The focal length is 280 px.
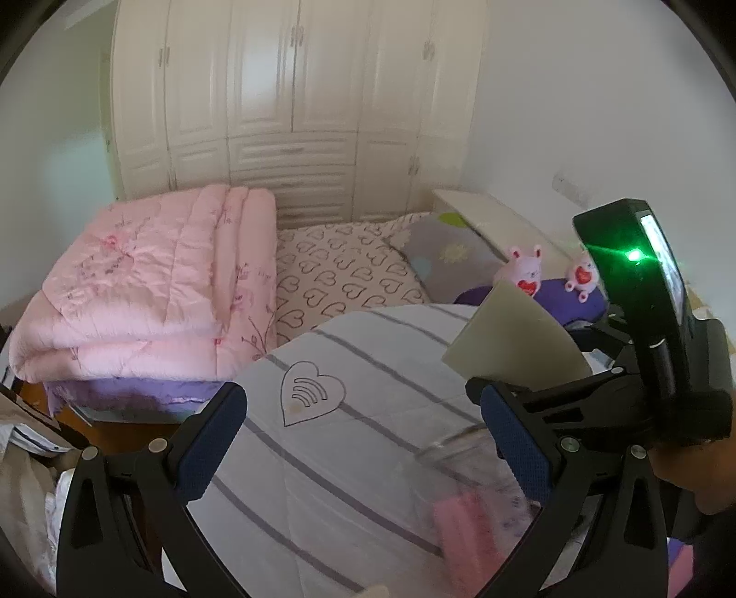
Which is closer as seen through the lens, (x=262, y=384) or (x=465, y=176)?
(x=262, y=384)

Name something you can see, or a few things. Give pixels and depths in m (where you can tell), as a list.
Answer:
- cup [511, 341]: 0.159 m
- table [345, 460]: 0.202 m
- clear glass jar [465, 488]
- folded pink quilt [152, 295]: 0.557 m

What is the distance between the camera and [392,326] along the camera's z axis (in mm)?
323

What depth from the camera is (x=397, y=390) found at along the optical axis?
10.21 inches

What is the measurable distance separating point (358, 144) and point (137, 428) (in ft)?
6.05

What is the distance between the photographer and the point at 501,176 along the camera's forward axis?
141.7 cm

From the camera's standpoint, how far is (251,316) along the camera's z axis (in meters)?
0.67

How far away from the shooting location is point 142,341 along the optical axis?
0.53m

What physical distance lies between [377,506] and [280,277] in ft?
3.23

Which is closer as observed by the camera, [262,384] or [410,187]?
[262,384]

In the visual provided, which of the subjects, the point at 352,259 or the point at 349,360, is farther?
the point at 352,259

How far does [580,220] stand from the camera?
0.08 m

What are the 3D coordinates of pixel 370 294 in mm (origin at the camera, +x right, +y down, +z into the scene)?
(33, -32, 1029)

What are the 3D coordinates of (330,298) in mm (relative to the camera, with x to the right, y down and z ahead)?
(-107, -17, 1001)

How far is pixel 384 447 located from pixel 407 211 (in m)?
1.88

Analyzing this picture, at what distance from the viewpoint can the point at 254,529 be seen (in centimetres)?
14.8

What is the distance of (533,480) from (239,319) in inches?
26.99

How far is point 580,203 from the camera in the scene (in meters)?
0.93
